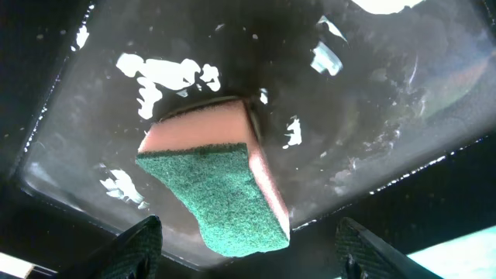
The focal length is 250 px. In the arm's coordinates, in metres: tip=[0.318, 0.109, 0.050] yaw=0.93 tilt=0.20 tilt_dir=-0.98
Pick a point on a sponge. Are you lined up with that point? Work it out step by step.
Sponge: pixel (200, 153)
Going straight down, the gripper lands at: (250, 184)
Gap right in the picture ~ -0.020 m
Gap up in the picture ~ 0.017 m
Picture right, in the arm's axes = (cos(yaw), sin(yaw)) = (cos(0.93), sin(0.93)) = (0.598, 0.802)
Picture up, in the arm's axes = (-sin(yaw), cos(yaw)) = (-0.802, 0.598)
Move = gap right * picture right + gap up * picture up = -0.020 * (0.598, 0.802) + 0.017 * (-0.802, 0.598) = (-0.026, -0.006) m
New position = tip + move = (0.318, 0.109) + (-0.026, -0.006) = (0.292, 0.103) m
Distance to move = sqrt((-0.026)**2 + (-0.006)**2) = 0.027 m
Lined up (within 0.02 m)? 0.027 >= 0.02, so no
